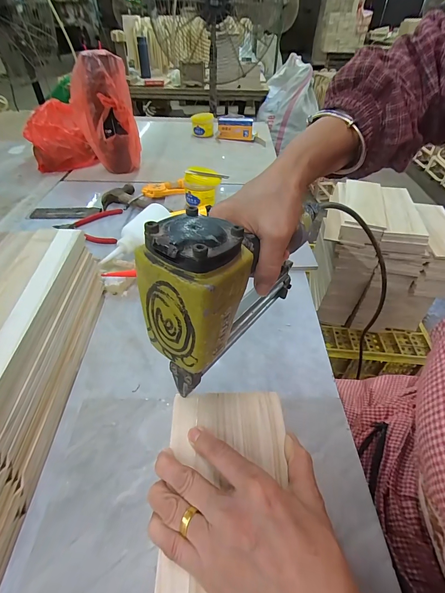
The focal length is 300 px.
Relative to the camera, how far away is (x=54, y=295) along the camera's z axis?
1.082 ft

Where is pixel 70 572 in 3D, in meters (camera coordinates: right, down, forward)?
(-0.122, 0.221, 0.238)

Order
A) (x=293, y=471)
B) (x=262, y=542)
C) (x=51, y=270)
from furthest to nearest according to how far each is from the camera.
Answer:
(x=51, y=270) > (x=293, y=471) > (x=262, y=542)

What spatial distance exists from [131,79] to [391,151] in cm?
198.4

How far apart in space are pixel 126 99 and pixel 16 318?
0.657 meters

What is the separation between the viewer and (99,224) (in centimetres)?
64.0

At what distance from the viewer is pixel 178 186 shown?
0.745 meters

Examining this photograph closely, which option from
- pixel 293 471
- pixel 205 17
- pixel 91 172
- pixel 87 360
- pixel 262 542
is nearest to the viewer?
pixel 262 542

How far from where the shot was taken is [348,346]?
0.899 meters

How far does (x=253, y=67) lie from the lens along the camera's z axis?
1.597m

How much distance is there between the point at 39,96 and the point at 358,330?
188.9 centimetres

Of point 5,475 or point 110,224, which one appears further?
point 110,224

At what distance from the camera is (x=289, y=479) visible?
0.226 meters

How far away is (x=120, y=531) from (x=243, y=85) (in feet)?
6.556

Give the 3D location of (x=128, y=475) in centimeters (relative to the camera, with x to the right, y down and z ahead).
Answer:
(-9.2, 17.5, 29.1)

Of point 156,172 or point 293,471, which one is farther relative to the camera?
point 156,172

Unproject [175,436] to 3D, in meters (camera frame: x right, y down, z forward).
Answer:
(-0.040, 0.121, 0.257)

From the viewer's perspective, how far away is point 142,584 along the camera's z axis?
23.6cm

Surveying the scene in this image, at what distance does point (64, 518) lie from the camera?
26.3 centimetres

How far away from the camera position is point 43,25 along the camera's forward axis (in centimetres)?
128.0

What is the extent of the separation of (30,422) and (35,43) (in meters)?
1.783

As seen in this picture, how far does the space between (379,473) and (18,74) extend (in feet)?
7.000

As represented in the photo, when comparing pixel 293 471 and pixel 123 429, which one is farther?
pixel 123 429
